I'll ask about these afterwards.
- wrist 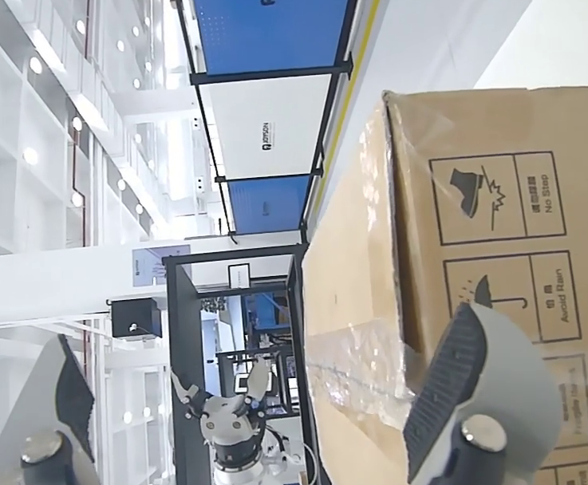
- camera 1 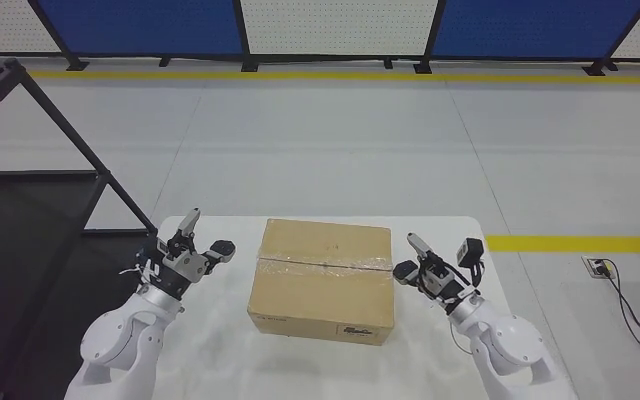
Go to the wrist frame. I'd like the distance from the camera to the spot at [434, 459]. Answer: ~7.5 cm.
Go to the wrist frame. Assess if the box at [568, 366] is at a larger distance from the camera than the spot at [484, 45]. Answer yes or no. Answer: No.
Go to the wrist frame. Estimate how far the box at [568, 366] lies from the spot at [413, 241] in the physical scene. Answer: ~7.2 cm.
